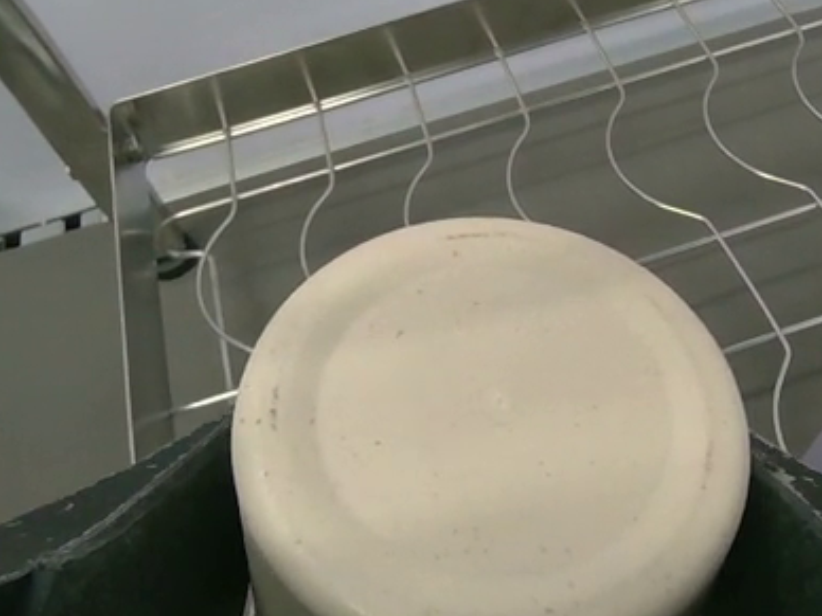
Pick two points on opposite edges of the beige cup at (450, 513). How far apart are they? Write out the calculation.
Physical size ~ 5.9 cm
Edges: (240, 513), (742, 513)
Size in the image = 742 - 240 = 502 px
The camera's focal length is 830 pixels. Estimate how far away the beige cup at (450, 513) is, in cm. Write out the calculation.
Distance from the camera = focal length * physical size / size in the image = 830 * 5.9 / 502 = 9.8 cm
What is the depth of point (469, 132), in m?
0.383
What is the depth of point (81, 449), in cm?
31.0
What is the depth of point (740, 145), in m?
0.363
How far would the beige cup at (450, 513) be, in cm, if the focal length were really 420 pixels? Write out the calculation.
Distance from the camera = focal length * physical size / size in the image = 420 * 5.9 / 502 = 4.9 cm
